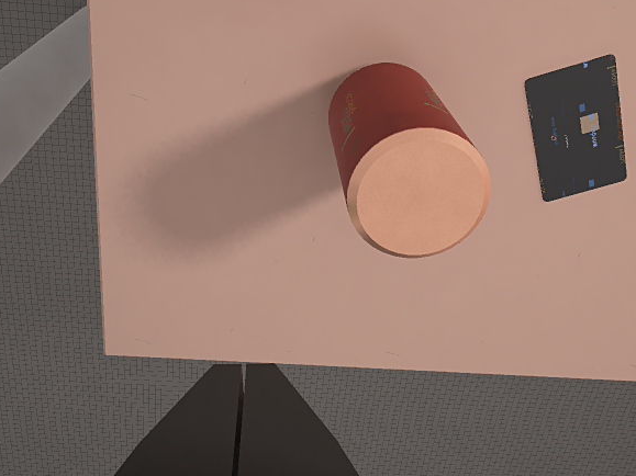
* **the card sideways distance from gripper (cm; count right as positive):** 19.1
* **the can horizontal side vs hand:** right
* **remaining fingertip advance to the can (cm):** 16.7
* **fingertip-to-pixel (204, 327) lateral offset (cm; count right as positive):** -4.7
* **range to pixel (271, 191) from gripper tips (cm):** 30.0
